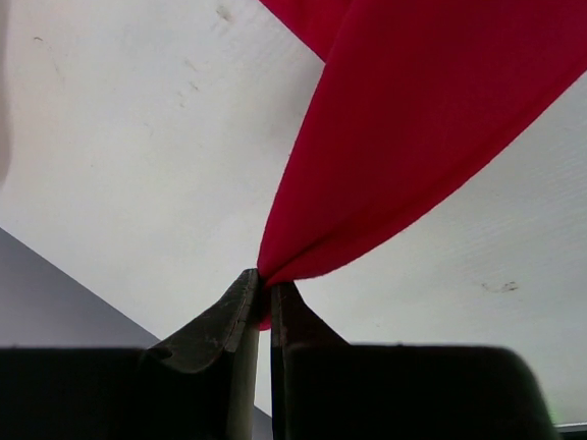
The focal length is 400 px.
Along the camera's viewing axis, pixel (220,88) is 0.18 m out.
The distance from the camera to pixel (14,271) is 0.36 m.
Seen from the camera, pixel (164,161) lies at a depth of 0.22 m.
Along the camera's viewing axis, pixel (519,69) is 0.14 m out.
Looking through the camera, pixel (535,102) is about 0.15 m away.
